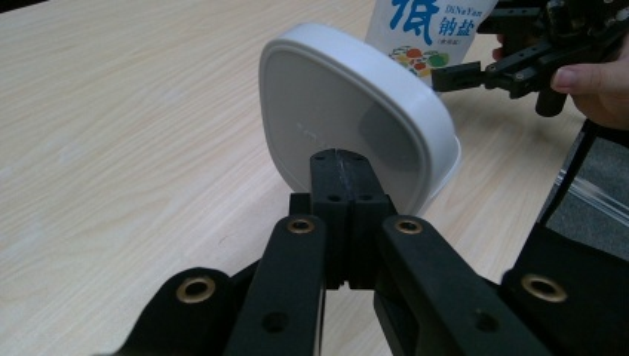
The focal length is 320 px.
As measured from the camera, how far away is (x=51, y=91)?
0.317 meters

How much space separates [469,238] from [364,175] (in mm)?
206

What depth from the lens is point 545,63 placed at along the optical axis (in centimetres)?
27.2

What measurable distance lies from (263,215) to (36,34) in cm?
35.6

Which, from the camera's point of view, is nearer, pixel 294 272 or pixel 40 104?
pixel 294 272

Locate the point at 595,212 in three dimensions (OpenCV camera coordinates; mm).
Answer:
(1008, 124, 1145)

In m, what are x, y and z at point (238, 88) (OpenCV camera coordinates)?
(-0.082, -0.097, 0.345)

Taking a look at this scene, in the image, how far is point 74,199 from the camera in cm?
25.2

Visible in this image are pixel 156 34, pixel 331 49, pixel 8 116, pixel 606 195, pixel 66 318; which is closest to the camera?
pixel 331 49

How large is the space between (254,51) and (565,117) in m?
0.377

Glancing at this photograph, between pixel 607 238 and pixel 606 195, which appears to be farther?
pixel 606 195

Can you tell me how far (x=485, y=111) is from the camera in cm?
36.4

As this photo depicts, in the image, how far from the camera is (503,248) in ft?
0.864

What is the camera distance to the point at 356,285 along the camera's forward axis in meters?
0.089

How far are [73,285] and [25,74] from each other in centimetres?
24.9

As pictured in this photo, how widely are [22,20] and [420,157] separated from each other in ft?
1.634

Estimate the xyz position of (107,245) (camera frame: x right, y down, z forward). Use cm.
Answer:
(-15.1, 4.9, 23.3)

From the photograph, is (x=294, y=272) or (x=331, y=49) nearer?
(x=294, y=272)

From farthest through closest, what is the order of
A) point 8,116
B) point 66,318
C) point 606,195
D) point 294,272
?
point 606,195 → point 8,116 → point 66,318 → point 294,272

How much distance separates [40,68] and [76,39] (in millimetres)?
59

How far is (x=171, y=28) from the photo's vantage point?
0.399m

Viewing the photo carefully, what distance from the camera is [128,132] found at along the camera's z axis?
29.6cm

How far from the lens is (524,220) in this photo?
28.2cm
